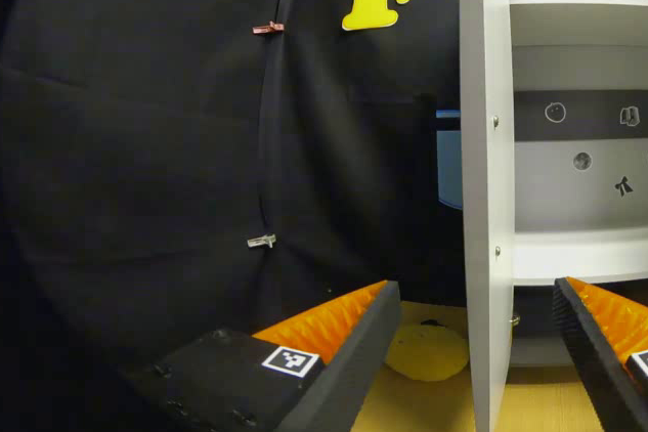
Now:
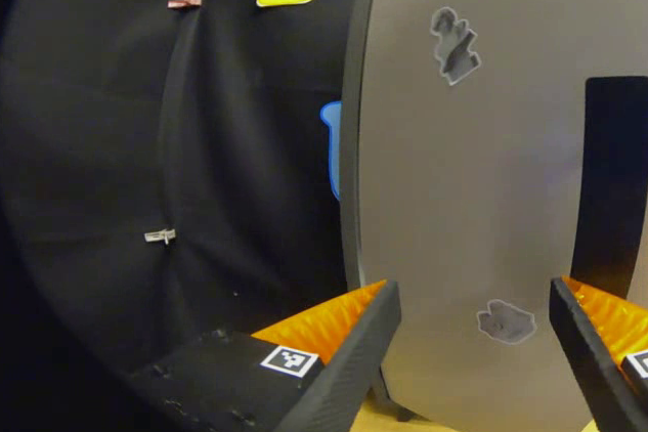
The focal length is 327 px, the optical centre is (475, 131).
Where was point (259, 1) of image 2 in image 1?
[344, 25]
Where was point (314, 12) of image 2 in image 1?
[398, 33]
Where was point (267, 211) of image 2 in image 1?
[368, 212]
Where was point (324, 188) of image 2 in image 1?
[427, 193]
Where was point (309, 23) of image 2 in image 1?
[396, 43]
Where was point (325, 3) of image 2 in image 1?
[407, 25]
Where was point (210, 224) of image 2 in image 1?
[310, 229]
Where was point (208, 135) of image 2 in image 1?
[306, 148]
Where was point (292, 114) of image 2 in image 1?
[387, 126]
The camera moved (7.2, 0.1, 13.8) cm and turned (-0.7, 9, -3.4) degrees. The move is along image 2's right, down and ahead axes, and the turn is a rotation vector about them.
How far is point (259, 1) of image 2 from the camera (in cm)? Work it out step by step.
Match in image 1: (344, 25)
Lens distortion: too large to triangulate
Depth by eye ≈ 69.6 cm
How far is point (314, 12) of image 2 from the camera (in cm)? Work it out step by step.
Match in image 1: (398, 33)
Lens distortion: too large to triangulate
Depth by eye ≈ 74.0 cm
